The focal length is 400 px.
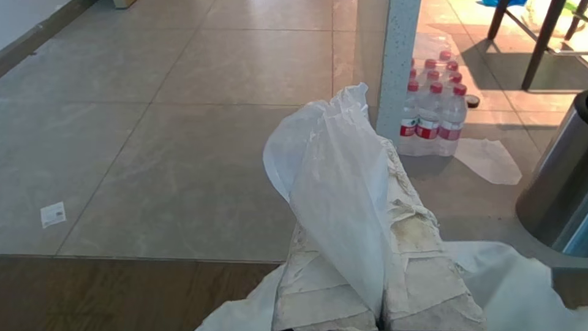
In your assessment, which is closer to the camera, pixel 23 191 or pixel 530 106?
pixel 23 191

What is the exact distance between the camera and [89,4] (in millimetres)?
2058

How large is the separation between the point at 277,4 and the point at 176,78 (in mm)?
826

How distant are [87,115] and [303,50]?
837 mm

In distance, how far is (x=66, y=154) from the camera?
118.4 cm

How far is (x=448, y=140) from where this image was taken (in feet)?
3.575

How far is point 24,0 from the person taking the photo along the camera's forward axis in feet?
5.420

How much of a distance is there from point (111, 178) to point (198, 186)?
24.2 cm

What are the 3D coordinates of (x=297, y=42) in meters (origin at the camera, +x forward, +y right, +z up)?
(1.703, 0.016, 0.525)

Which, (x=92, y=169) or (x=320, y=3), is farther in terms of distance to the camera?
(x=320, y=3)

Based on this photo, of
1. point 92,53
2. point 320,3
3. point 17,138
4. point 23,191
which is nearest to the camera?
point 23,191

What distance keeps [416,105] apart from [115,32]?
1435 millimetres

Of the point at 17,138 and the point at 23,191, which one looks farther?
the point at 17,138

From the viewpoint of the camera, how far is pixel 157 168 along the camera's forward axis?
44.30 inches

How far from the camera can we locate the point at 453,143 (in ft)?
3.593

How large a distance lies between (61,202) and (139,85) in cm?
57.6

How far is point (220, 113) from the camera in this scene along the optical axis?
4.325 ft

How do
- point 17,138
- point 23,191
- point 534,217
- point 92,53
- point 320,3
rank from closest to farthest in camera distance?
point 534,217 → point 23,191 → point 17,138 → point 92,53 → point 320,3

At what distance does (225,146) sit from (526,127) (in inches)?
37.33

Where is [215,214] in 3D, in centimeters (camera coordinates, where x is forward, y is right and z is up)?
(98.7, -19.1, -12.0)

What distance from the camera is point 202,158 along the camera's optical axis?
1152 millimetres

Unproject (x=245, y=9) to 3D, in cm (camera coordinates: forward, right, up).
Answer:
(201.0, -24.4, 78.0)

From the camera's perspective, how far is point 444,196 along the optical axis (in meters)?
1.009
